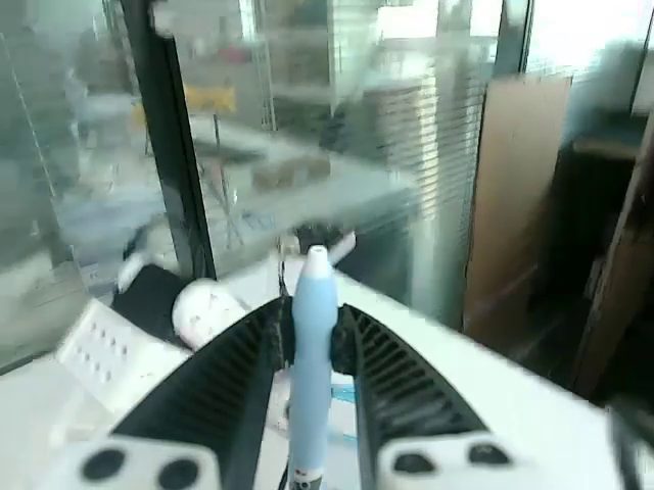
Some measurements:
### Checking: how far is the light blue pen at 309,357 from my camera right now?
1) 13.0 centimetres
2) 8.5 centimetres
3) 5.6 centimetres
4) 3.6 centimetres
1)

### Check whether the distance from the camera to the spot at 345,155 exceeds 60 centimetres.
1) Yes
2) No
1)

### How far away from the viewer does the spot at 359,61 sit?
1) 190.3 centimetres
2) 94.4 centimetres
2)

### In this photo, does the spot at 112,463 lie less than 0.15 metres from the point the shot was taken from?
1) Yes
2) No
1)

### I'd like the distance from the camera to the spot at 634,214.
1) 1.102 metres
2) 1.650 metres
1)

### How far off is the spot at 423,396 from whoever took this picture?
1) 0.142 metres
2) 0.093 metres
2)

